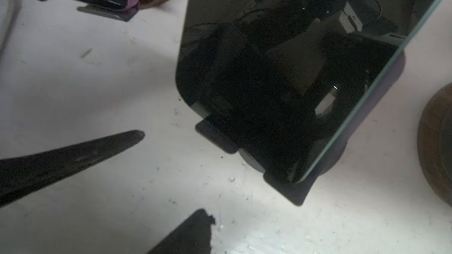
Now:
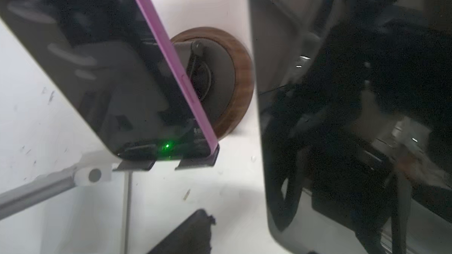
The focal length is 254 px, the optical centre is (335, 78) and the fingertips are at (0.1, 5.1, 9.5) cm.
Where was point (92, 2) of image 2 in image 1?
out of view
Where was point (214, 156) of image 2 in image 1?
[130, 12]
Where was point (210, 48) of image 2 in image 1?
out of view
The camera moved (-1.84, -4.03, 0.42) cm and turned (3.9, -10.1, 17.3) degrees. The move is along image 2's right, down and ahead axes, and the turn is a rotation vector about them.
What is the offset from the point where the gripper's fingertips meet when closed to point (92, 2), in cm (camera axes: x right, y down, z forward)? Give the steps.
Match in image 1: out of view, so can't triangulate
Depth ≈ 11.2 cm
Right of the camera ≈ -10.8 cm
Down from the camera ≈ -3.1 cm
Offset = (right, down, depth) − fingertips = (-10.8, -3.1, 11.2) − (0.1, 5.1, 9.5) = (-10.9, -8.2, 1.7) cm
Between the fingers? no
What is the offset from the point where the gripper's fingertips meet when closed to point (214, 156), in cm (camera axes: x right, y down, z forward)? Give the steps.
Match in image 1: (130, 12)
Lens distortion: small, but non-square pixels can throw off triangulation
Depth ≈ 16.8 cm
Right of the camera ≈ -8.0 cm
Down from the camera ≈ 4.8 cm
Offset = (right, down, depth) − fingertips = (-8.0, 4.8, 16.8) − (0.1, 5.1, 9.5) = (-8.1, -0.3, 7.3) cm
Between the fingers? no
